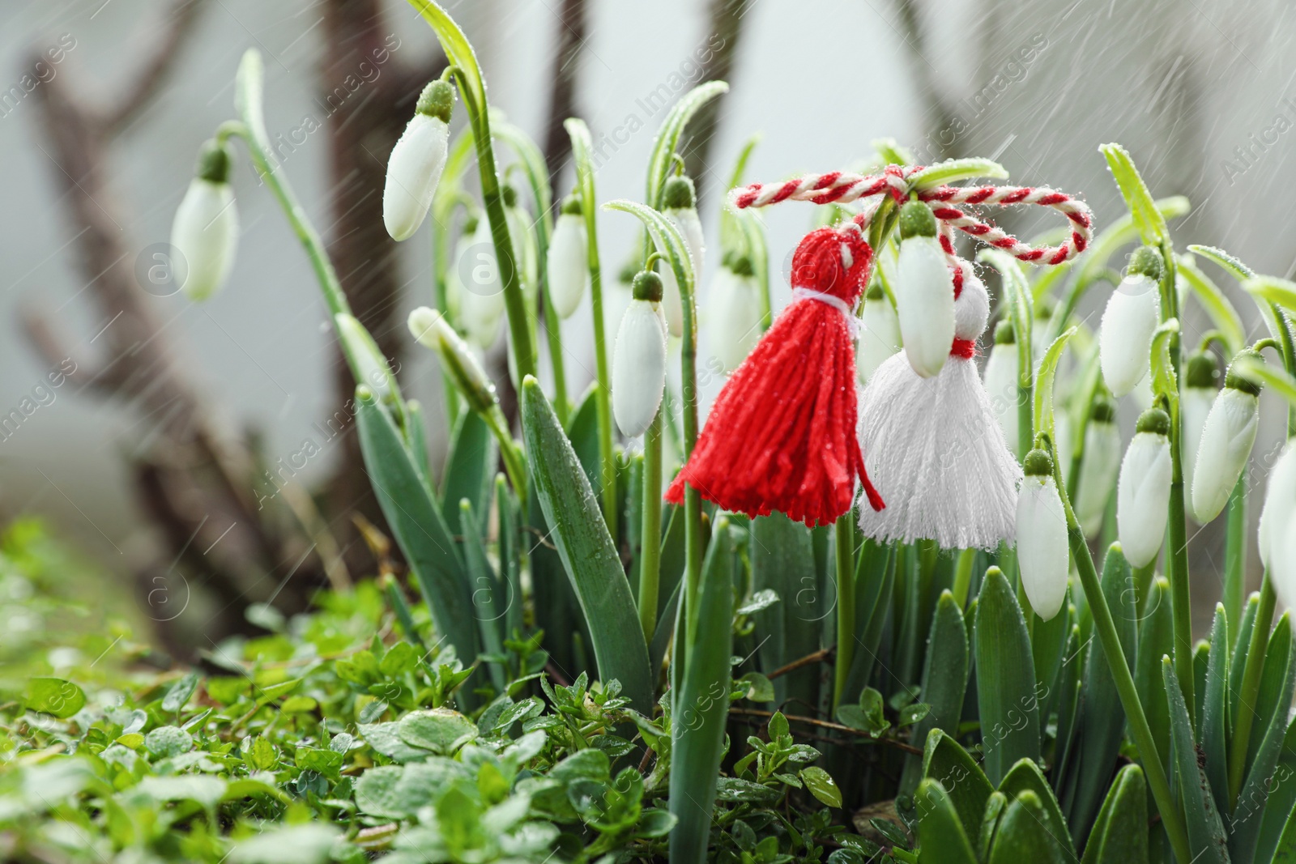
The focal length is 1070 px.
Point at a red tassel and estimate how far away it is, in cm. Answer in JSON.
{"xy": [794, 403], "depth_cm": 14.8}
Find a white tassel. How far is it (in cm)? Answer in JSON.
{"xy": [940, 447], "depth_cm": 16.3}
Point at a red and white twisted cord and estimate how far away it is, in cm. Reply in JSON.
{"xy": [940, 206], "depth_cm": 15.9}
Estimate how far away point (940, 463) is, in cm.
16.2
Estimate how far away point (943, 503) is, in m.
0.16
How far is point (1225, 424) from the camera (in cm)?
15.4
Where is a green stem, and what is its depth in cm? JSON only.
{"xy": [1179, 511], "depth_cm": 16.5}
